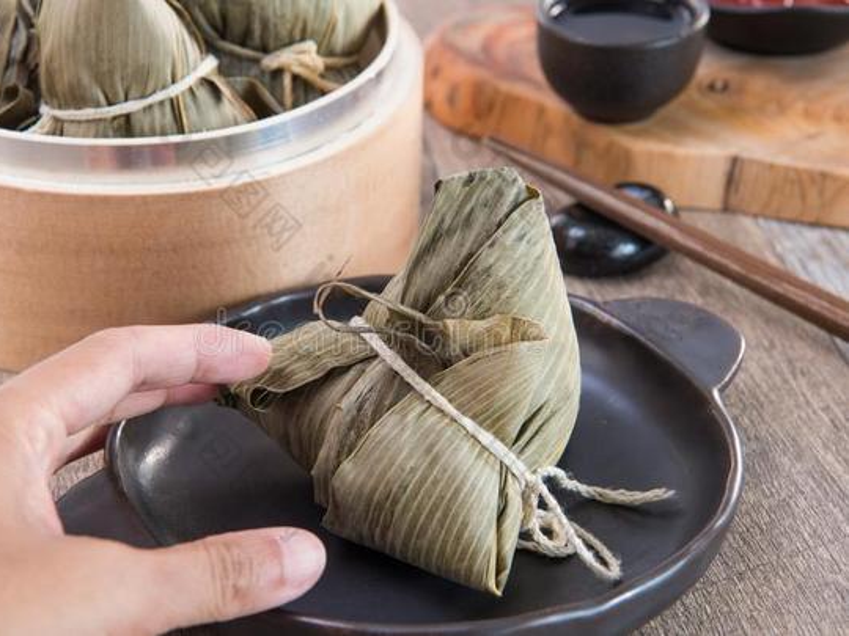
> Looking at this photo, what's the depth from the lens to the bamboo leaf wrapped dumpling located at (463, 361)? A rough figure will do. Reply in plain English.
The range from the camera to the bamboo leaf wrapped dumpling located at (463, 361) is 475 millimetres.
